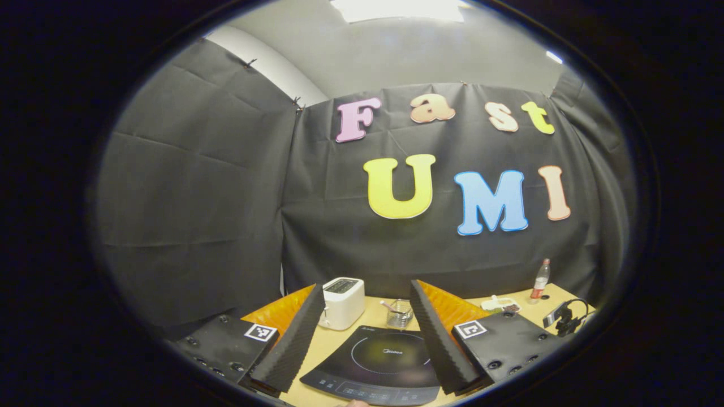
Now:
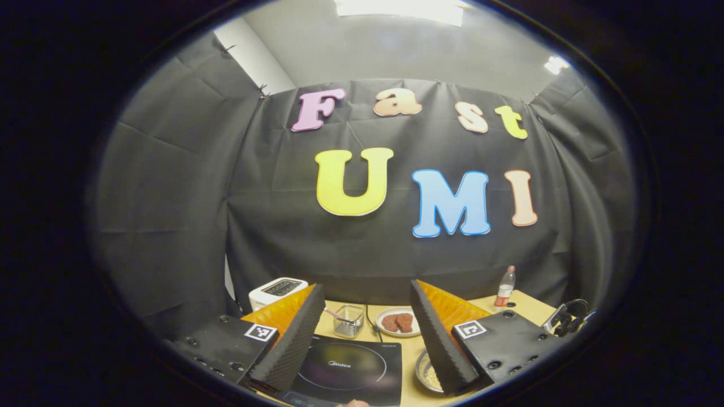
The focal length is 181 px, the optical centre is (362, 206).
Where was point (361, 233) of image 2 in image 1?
[411, 234]
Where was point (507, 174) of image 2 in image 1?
[540, 170]
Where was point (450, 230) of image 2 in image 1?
[491, 227]
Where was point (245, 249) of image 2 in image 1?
[301, 253]
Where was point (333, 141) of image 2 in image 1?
[378, 149]
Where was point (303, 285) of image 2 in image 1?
[359, 283]
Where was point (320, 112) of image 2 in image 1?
[361, 122]
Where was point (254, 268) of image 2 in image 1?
[308, 270]
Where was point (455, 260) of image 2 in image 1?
[496, 255]
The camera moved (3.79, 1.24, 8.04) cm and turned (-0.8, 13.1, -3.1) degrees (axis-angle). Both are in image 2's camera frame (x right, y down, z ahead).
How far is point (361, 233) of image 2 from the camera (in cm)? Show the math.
Match in image 1: (411, 234)
Lens distortion: small
With the camera's turn undone = (411, 234) rotated by (0.8, -13.1, 3.1) degrees = (367, 232)
Shift in x = 367 - 361 = 6 px, too small to triangulate
Depth by eye ≈ 75.6 cm
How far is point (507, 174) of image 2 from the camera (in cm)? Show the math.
Match in image 1: (540, 170)
Lens distortion: too large to triangulate
Depth by eye ≈ 71.9 cm
